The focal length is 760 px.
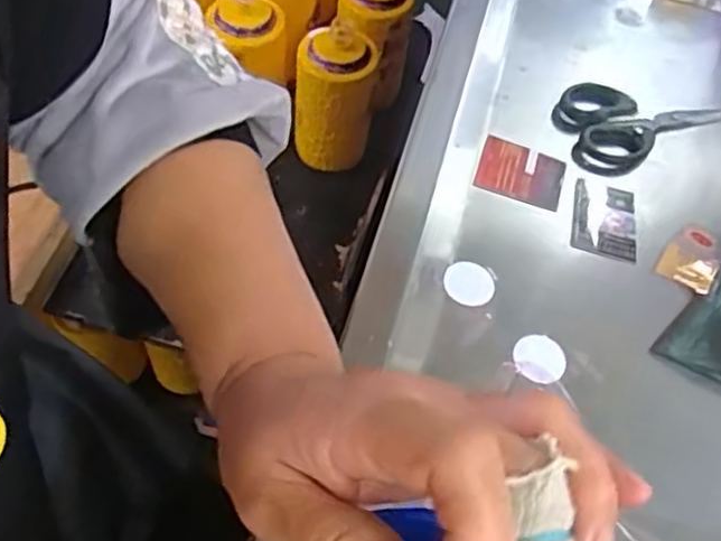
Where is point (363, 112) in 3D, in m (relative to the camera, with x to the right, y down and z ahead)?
(0.003, -0.170, 0.833)

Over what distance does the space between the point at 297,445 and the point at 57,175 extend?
190 millimetres

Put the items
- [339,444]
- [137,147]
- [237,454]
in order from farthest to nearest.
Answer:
[137,147], [237,454], [339,444]

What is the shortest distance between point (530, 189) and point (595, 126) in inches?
2.53

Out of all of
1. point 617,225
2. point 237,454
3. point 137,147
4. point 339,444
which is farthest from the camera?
point 617,225

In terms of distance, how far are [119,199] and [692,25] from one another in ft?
1.462

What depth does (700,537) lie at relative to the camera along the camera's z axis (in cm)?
37.0

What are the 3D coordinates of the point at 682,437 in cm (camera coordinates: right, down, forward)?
(17.2, 8.9, 39.6)

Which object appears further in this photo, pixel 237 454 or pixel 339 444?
pixel 237 454

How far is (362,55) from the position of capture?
820mm

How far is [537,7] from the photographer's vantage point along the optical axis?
54.4 cm

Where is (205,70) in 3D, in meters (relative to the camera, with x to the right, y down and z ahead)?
(-0.066, -0.085, 0.331)

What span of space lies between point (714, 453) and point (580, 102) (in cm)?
23.3

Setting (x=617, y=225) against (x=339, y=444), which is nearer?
(x=339, y=444)

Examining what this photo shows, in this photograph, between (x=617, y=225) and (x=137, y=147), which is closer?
(x=137, y=147)

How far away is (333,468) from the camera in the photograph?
208mm

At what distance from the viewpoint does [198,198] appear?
31.8 cm

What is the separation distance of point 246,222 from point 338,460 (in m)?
0.139

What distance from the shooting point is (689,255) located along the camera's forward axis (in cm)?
44.4

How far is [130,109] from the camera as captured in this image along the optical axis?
31.3 centimetres

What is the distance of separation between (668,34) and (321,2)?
0.468 metres

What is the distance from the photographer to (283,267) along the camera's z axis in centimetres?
31.4

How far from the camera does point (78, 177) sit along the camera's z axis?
0.329 metres
